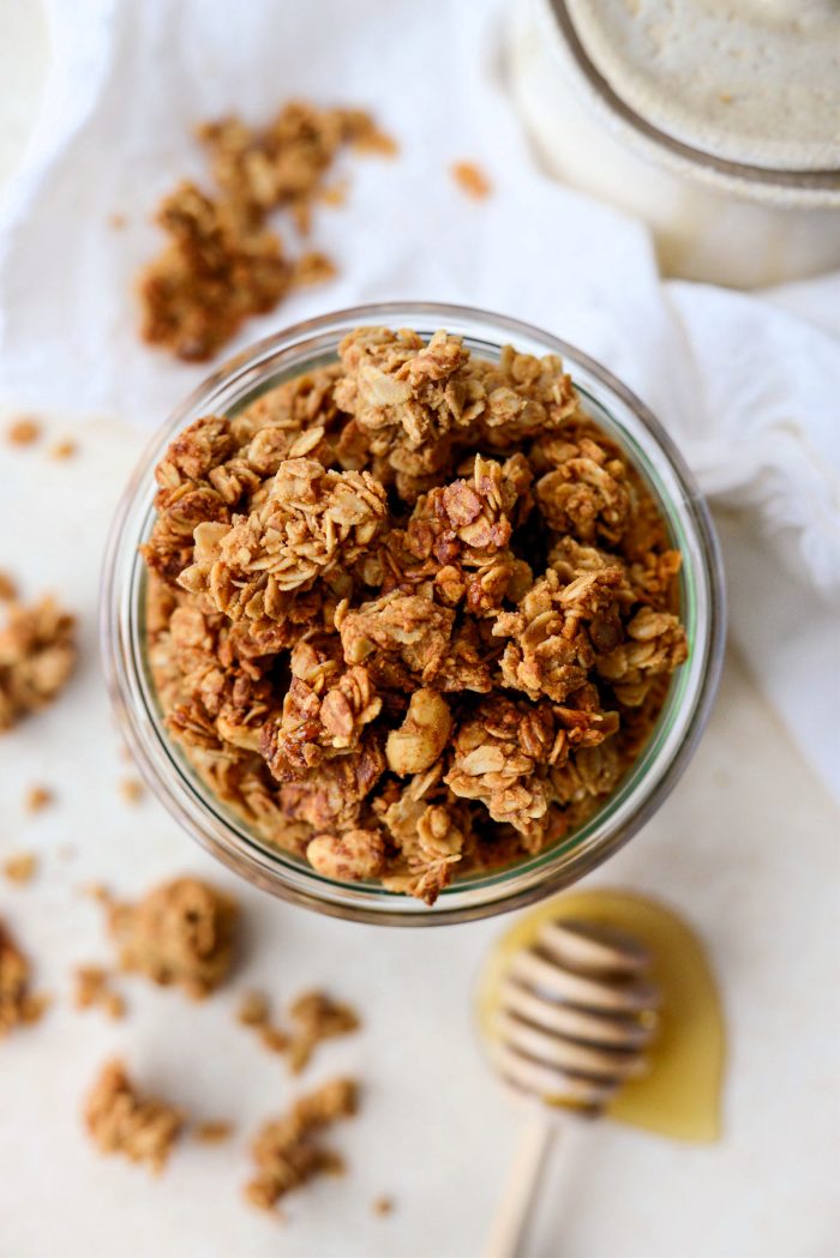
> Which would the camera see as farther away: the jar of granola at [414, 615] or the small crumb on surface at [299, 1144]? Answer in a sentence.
Comparing how far the jar of granola at [414, 615] and the small crumb on surface at [299, 1144] are from the camera, the farther is the small crumb on surface.
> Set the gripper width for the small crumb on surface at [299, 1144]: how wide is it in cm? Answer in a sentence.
In reality, the small crumb on surface at [299, 1144] is 1.9 cm wide.
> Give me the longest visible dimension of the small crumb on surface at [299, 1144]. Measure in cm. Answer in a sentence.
The estimate for the length of the small crumb on surface at [299, 1144] is 3.4 cm.
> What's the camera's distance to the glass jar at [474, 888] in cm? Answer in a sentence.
The camera is separated from the glass jar at [474, 888] by 31.8 cm.
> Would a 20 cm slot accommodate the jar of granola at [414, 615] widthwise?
Yes
